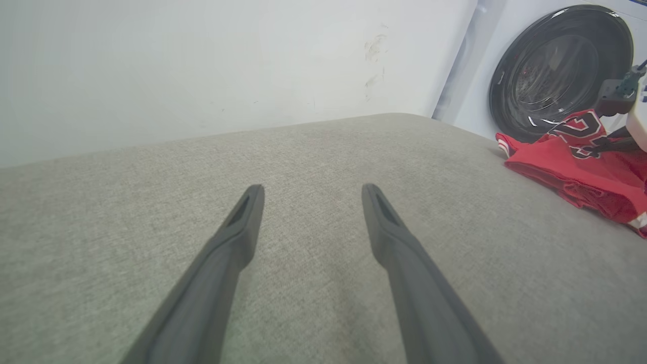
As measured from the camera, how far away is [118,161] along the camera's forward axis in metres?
0.206

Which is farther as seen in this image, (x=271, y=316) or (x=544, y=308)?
(x=544, y=308)

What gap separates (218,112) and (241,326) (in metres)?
0.434

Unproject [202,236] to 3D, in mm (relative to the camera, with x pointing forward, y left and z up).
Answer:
(144, 71, -37)

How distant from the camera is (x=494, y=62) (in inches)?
33.65

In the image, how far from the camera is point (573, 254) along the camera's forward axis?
19.6cm

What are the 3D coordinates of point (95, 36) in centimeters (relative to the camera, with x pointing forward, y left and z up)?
(30.7, 30.0, 18.1)

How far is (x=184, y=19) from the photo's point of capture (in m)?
0.364

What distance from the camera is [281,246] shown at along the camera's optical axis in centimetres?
14.7

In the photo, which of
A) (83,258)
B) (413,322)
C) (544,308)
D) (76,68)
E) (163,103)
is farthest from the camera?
(163,103)

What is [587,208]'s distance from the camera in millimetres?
270

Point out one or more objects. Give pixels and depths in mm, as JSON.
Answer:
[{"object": "washing machine door", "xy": [556, 70], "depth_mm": 860}, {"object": "pale wall", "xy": [202, 65], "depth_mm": 410}, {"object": "garment", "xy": [566, 172], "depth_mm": 285}]

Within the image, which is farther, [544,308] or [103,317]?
[544,308]

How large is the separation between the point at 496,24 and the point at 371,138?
805mm

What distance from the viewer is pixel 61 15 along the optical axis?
277 millimetres

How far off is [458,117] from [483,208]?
34.42 inches

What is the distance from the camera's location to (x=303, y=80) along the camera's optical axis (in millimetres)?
557

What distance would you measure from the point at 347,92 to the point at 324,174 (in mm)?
491
